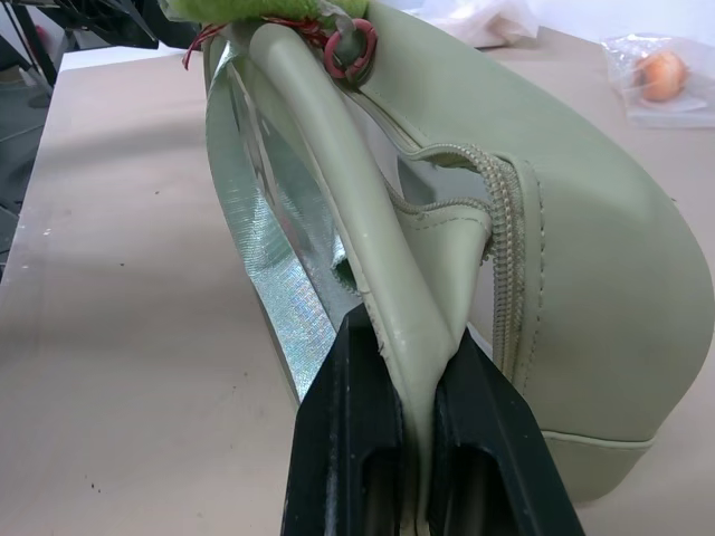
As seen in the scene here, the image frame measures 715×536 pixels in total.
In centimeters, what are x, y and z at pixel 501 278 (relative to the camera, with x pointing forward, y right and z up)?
(8.1, 2.7, -0.2)

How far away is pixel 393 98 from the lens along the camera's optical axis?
0.391 feet

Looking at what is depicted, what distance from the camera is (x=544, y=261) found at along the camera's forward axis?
0.084 m

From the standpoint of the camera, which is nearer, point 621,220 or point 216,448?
point 621,220

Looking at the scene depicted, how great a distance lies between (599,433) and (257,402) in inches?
6.03

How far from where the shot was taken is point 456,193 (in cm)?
9.2

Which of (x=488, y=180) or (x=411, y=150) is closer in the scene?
(x=488, y=180)

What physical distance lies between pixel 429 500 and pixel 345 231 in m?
0.043

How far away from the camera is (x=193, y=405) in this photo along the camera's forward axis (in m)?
0.215

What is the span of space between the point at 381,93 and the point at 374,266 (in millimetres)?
70

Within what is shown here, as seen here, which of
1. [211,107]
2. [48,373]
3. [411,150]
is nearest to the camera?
[411,150]

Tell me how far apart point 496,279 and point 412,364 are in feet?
0.092

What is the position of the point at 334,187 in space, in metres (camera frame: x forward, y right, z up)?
(0.081, -0.003, 0.015)

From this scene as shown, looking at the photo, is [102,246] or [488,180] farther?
[102,246]

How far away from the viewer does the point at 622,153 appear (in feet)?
0.335

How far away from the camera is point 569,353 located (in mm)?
91

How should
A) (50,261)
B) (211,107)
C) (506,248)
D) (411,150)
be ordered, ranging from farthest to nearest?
1. (50,261)
2. (211,107)
3. (411,150)
4. (506,248)

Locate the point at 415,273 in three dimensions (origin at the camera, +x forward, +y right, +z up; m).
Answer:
(0.070, 0.010, -0.001)

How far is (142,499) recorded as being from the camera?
0.600 feet

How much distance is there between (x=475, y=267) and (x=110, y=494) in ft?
0.623

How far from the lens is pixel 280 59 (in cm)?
9.8

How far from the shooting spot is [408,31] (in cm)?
12.5

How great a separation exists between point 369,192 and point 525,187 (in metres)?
0.030
